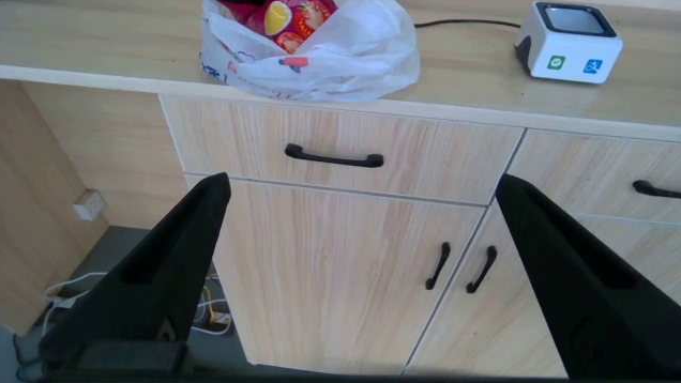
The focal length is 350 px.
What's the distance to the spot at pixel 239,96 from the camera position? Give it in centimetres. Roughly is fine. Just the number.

43

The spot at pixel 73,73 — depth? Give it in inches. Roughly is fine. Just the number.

17

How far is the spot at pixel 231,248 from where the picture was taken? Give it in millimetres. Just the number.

655

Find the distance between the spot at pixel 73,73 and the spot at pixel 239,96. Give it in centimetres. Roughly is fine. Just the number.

21

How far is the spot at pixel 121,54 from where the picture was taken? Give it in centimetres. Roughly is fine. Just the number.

48

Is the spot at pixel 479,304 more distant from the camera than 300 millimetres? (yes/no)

yes

